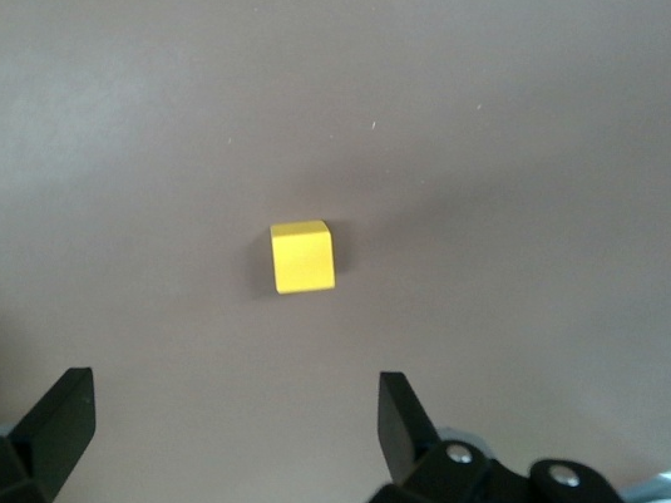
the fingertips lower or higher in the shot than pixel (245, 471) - Higher.
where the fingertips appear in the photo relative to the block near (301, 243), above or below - Below.
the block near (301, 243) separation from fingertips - 0.247 m.
